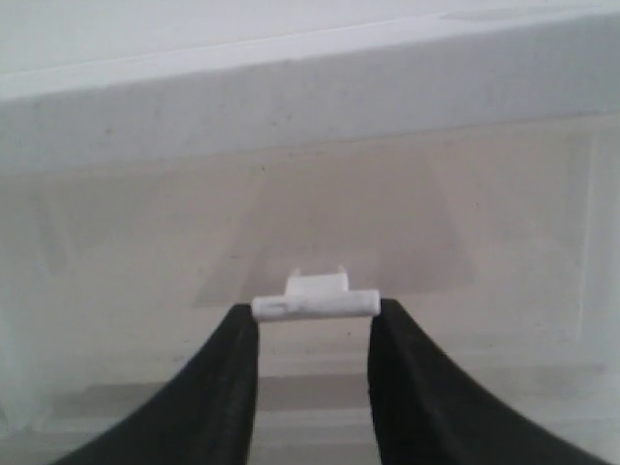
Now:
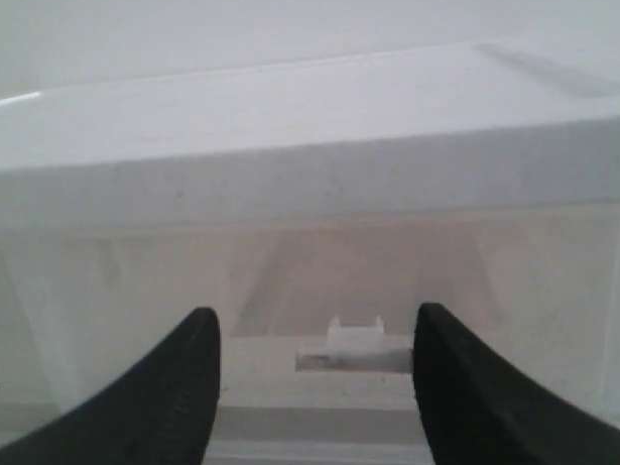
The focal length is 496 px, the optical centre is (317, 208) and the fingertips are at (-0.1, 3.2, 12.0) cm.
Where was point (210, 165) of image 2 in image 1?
[138, 95]
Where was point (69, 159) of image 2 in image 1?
out of view
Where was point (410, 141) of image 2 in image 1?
[363, 56]
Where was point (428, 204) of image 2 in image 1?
[386, 130]
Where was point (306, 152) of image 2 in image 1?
[247, 74]
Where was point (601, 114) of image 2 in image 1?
[572, 17]
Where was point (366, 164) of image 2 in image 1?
[315, 86]
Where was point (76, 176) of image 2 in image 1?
out of view
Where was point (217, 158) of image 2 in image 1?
[146, 86]
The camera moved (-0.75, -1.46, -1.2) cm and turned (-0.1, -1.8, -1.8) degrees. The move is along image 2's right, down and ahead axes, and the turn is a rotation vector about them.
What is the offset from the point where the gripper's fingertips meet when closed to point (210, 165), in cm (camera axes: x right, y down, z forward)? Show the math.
Match in image 1: (138, 95)
Lens distortion: small
Without the rotation = (138, 95) rotated by (0.1, 1.8, 1.8) degrees = (159, 90)
Shift in y = 90 − 165 = -75 px
Pixels from centre = 90 − 208 = -118 px
Depth = (focal length × move down − pixels from centre × move ahead) / shift = (496 × (-1.46) − (-118) × (-1.2)) / (-75) = (-724.16 − 141.6) / (-75) = -865.76 / (-75) = 11.5 cm
Right of the camera = (x − centre x) × depth / focal length = (210 − 317) × 11.5 / 496 = -2.5 cm
Down from the camera = (y − centre y) × depth / focal length = (165 − 208) × 11.5 / 496 = -1.0 cm
Offset = (right, down, depth) − fingertips = (-2.5, -1.0, 11.5) − (-0.1, 3.2, 12.0) = (-2.4, -4.2, -0.5) cm
Between the fingers? no
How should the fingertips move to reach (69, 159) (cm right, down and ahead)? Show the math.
Match in image 1: out of view, so can't triangulate
Estimated depth ≈ 12.6 cm
Right of the camera = (x − centre x) × depth / focal length = (69 − 317) × 12.6 / 496 = -6.3 cm
Down from the camera = (y − centre y) × depth / focal length = (159 − 208) × 12.6 / 496 = -1.2 cm
Offset = (right, down, depth) − fingertips = (-6.3, -1.2, 12.6) − (-0.1, 3.2, 12.0) = (-6.2, -4.4, 0.6) cm
Between the fingers? no
